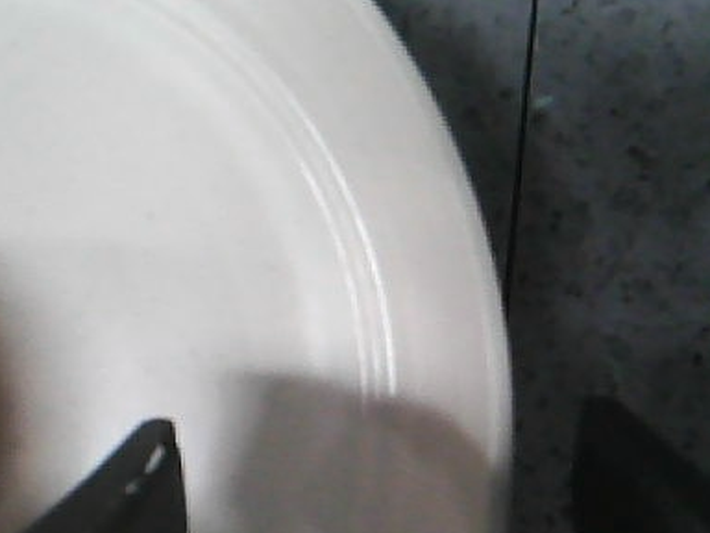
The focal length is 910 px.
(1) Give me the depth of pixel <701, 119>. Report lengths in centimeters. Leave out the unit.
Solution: 14
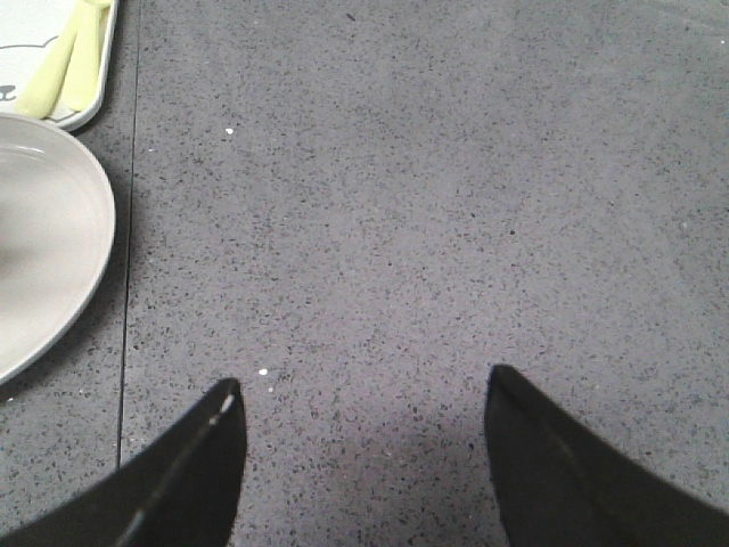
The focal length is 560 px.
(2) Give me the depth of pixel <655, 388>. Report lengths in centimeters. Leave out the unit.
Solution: 31
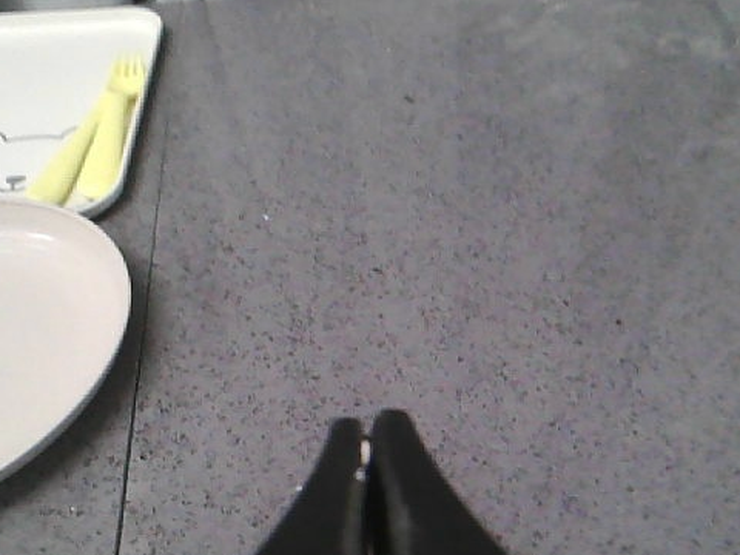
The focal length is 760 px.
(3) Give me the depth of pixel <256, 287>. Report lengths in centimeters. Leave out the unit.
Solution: 40
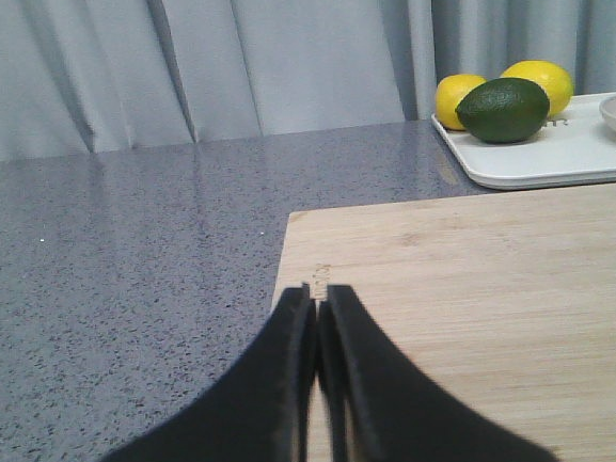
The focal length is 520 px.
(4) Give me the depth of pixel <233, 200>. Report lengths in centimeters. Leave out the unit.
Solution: 48
